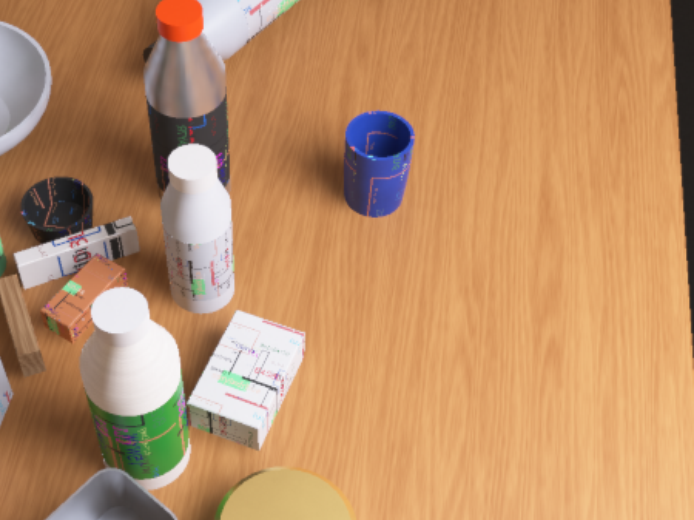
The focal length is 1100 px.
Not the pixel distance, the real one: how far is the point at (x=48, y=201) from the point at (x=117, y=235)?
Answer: 3.1 in
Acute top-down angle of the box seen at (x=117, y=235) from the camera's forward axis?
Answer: 60 degrees
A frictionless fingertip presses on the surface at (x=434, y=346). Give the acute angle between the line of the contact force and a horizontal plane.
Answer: 90 degrees
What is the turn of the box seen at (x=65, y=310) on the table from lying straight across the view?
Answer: 58 degrees
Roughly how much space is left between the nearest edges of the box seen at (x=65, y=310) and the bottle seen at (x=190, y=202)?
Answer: 1.2 in
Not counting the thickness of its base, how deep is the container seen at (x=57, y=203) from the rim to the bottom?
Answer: 0.9 in
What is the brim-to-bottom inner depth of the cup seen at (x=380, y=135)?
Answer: 2.4 in
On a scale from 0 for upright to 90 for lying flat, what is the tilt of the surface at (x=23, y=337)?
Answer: 90 degrees
